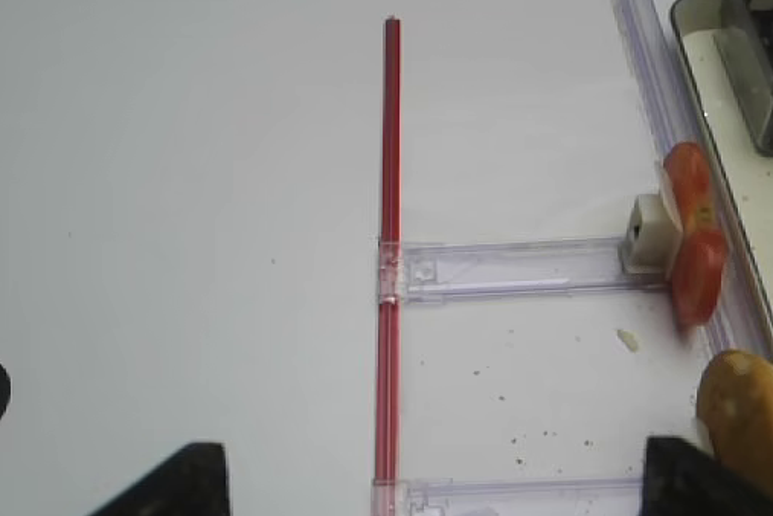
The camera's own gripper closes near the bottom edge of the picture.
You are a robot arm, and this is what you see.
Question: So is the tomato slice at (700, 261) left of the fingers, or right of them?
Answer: right

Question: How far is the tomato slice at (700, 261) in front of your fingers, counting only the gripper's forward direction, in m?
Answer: 0.223 meters

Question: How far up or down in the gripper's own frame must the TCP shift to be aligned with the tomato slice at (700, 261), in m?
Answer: 0.030 meters down

